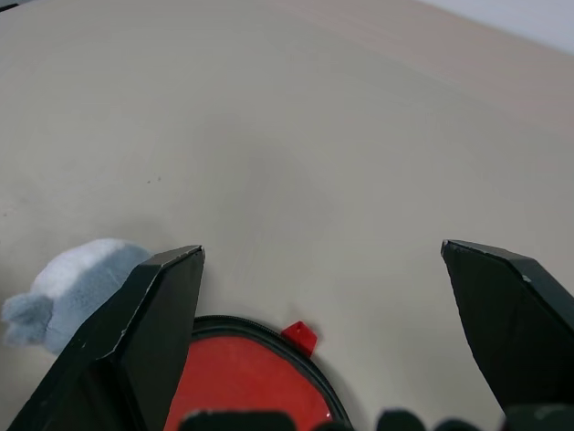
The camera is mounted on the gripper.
Which has the larger depth value, the point at [502, 269] or the point at [130, 174]?
=> the point at [130, 174]
Give an estimate of the distance between the point at [66, 196] and the point at [480, 287]. I need it in cm.
=> 35.5 centimeters
Quick one: depth of the point at [101, 312] in cm?
=> 6.5 centimeters
depth check: the point at [480, 287] beyond the point at [276, 320]? Write 1 for yes and 0 for no.
=> 0
Work out which of the point at [316, 313] and the point at [66, 196] is closer to the camera.
=> the point at [316, 313]
Now find how far the point at [101, 312] is from the point at [130, 174]. I need it in cm.
=> 31.1 centimeters
In the actual world, the point at [276, 320] is how far from the point at [316, 313] in cm?
=> 2.9 centimeters
